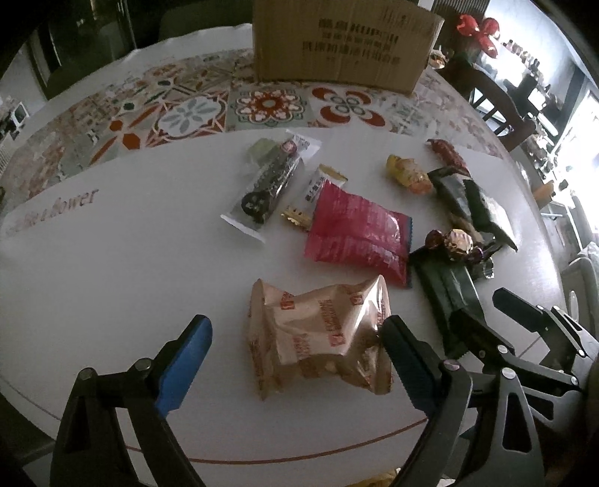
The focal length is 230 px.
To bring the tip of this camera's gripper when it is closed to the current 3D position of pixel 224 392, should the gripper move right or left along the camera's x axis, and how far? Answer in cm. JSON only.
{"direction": "left", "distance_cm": 4.3}

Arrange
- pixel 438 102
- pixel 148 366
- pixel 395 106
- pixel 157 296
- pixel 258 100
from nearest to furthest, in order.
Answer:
pixel 148 366 < pixel 157 296 < pixel 258 100 < pixel 395 106 < pixel 438 102

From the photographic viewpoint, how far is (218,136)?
18.8cm

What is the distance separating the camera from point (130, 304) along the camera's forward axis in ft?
0.418

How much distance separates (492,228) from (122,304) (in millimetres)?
305

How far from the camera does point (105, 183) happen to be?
162 millimetres

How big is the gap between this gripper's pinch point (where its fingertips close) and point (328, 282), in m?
0.031

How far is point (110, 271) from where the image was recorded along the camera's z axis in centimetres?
13.4

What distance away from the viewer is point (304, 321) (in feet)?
0.354

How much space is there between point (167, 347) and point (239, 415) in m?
0.070

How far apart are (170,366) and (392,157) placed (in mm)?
211

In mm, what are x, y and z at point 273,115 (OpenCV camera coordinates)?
(-24, -142, 204)

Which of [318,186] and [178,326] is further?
[318,186]

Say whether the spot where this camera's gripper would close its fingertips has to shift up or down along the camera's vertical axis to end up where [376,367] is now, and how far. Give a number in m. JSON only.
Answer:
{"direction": "down", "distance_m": 0.022}

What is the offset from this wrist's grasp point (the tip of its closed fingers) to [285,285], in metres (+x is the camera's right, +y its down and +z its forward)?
(-0.007, -0.016, 0.013)

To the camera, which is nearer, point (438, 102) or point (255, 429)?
point (255, 429)

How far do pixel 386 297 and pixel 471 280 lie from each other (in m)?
0.091

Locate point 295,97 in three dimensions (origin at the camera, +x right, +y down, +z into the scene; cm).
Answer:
(-0.2, -18.2, 22.2)

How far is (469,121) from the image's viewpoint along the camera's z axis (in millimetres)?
271

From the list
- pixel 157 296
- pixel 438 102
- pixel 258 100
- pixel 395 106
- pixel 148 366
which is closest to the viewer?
pixel 148 366

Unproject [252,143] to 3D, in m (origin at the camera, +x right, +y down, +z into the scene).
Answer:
(-0.040, -0.100, 0.186)

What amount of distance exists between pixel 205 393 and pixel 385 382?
0.104m

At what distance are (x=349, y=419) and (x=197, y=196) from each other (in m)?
0.190

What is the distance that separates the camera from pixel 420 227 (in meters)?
0.169

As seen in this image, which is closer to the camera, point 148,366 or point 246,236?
point 148,366

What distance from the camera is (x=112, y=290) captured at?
5.07 inches

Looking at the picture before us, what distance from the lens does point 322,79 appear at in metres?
0.237
